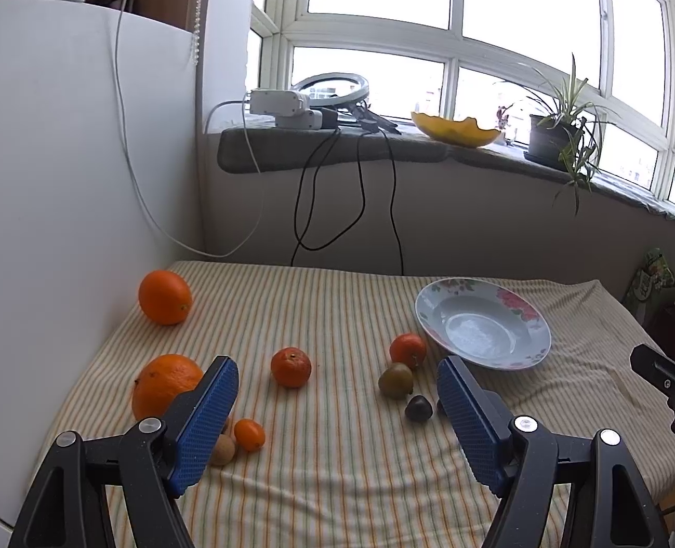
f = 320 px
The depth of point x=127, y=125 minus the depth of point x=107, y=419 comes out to 94mm.
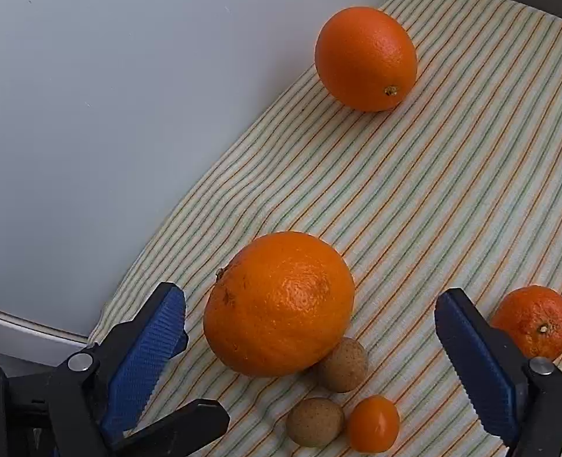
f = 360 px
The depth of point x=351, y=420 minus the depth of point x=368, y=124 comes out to -75mm.
